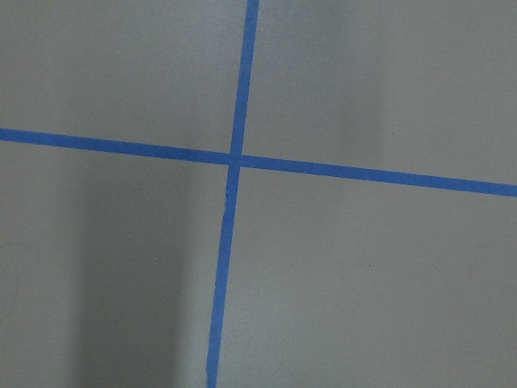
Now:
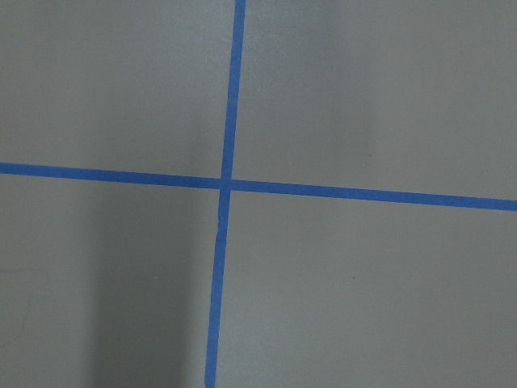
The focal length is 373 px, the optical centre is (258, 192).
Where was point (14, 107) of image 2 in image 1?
[1, 64]
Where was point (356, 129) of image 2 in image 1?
[379, 105]
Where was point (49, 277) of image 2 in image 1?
[39, 255]
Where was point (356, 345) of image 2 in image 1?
[368, 336]
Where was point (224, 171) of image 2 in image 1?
[234, 146]
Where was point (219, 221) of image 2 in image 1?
[226, 199]
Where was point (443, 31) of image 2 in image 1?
out of view
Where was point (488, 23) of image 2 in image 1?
out of view
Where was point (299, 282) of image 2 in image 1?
[310, 268]
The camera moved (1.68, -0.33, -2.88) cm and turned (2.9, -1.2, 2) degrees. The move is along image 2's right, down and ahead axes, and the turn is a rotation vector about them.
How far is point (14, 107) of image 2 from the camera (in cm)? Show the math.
Match in image 1: (1, 64)
Lens distortion: small
With the camera's turn undone = (1, 64) rotated by (-2.9, 1.2, -2) degrees = (12, 95)
Shift in y = 95 − 107 = -12 px
Pixels from centre = 95 − 192 = -97 px
Depth = (focal length × move down − pixels from centre × move ahead) / shift = (373 × (-0.33) − (-97) × (-2.88)) / (-12) = (-123.09 − 279.36) / (-12) = -402.45 / (-12) = 33.5 cm
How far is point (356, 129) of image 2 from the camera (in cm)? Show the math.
Match in image 1: (379, 105)
Lens distortion: small
With the camera's turn undone = (379, 105) rotated by (-2.9, 1.2, -2) degrees = (384, 120)
Shift in x = 384 − 356 = 28 px
Pixels from centre = 384 − 258 = 126 px
Depth = (focal length × move right − pixels from centre × move ahead) / shift = (373 × 1.68 − 126 × (-2.88)) / 28 = (626.64 − (-362.88)) / 28 = 989.52 / 28 = 35.3 cm
